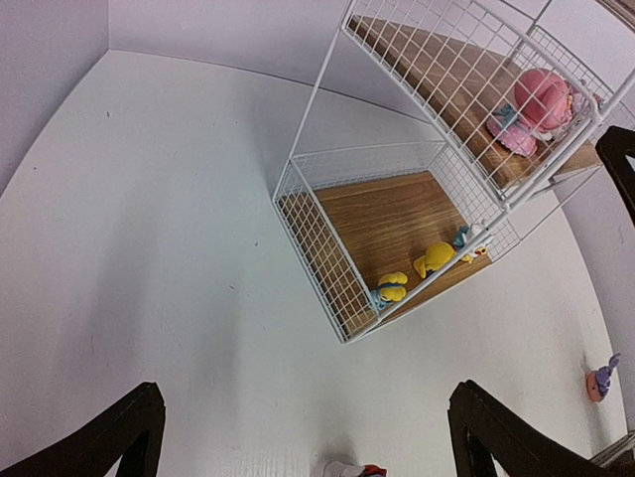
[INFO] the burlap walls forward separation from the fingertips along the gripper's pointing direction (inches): Not visible
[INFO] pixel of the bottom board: (396, 213)
